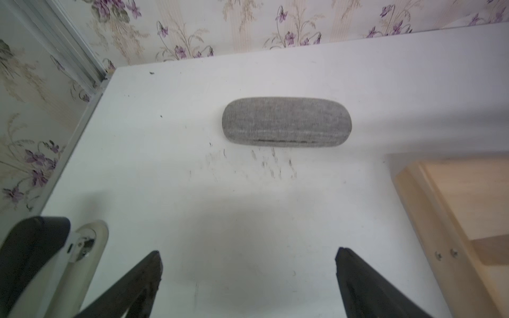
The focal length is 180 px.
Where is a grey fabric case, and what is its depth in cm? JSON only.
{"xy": [286, 121], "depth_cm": 21.0}
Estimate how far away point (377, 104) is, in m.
0.265
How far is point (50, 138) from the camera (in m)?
0.305
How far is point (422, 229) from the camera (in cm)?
16.5
